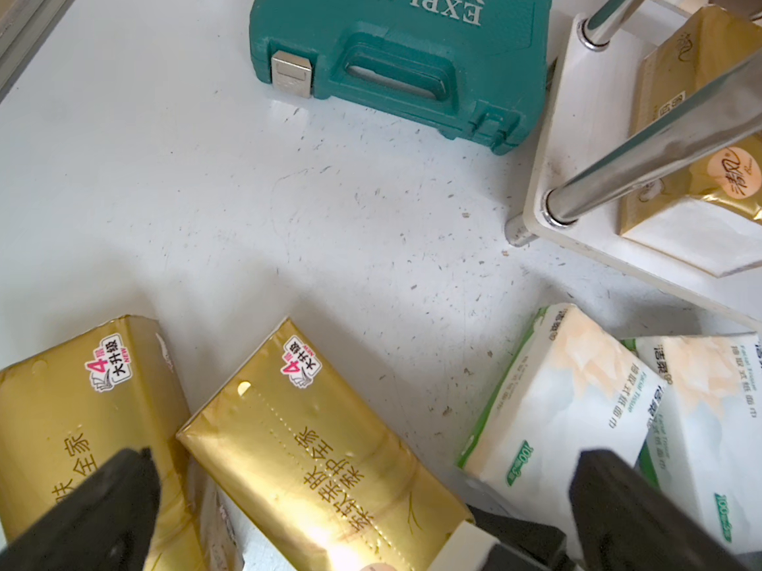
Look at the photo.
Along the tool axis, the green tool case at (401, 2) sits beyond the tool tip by three hundred thirty-seven millimetres.
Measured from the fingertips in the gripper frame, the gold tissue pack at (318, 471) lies twenty-seven millimetres to the left, one hundred thirty-five millimetres down and ninety-five millimetres forward.
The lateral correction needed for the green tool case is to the right.
